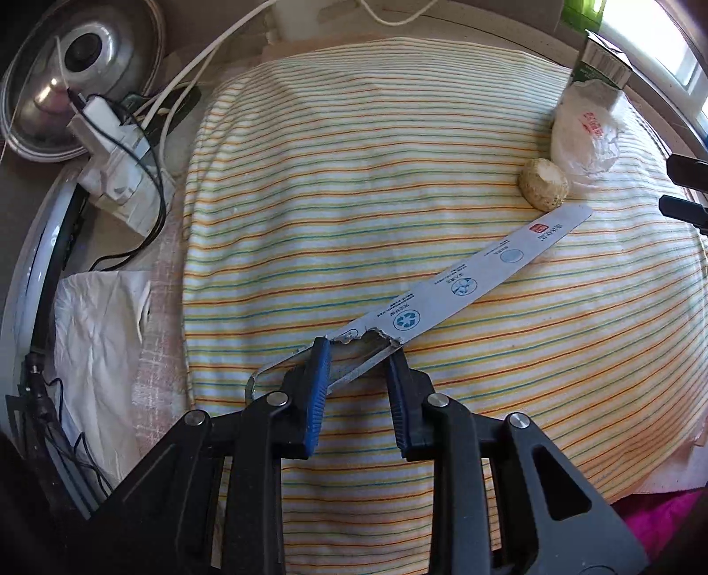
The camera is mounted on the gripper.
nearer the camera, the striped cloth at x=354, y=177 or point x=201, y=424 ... Point x=201, y=424
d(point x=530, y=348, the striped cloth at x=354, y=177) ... 13.8 centimeters
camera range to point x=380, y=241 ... 14.0 centimeters
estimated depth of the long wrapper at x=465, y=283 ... 12.3 centimeters
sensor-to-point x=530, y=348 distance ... 11.6 centimeters
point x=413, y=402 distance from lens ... 7.6 centimeters
